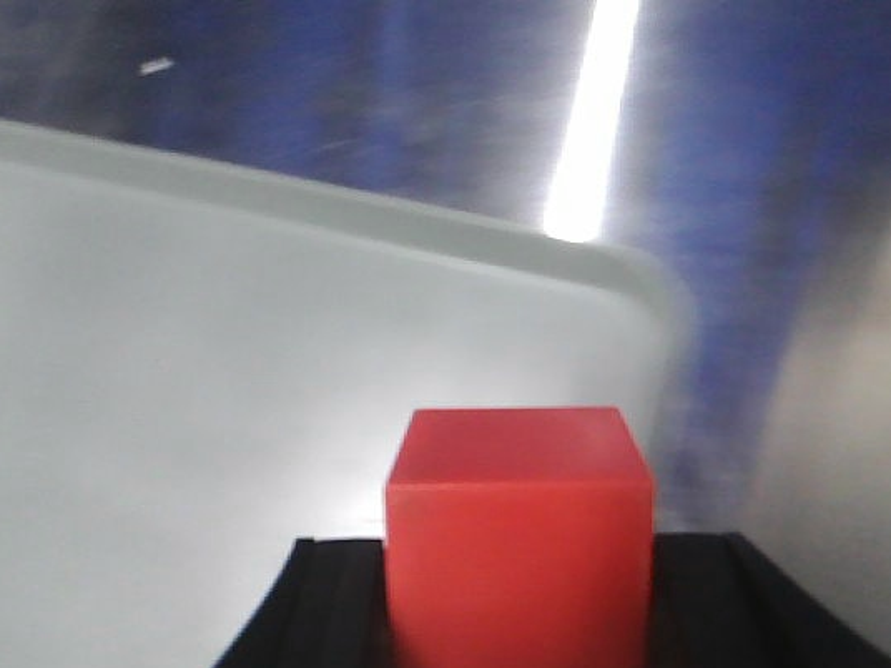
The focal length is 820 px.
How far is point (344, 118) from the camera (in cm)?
30.5
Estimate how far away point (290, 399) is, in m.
0.271
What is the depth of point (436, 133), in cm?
30.1
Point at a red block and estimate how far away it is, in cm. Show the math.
Location: (522, 507)
Opposite edges: (386, 563), (650, 561)
Apparent size = √((650 - 386)² + (563 - 561)²) = 264 px
True size ≈ 3.4 cm
Distance = focal length × true size / apparent size = 820 × 3.4 / 264 = 10.6 cm
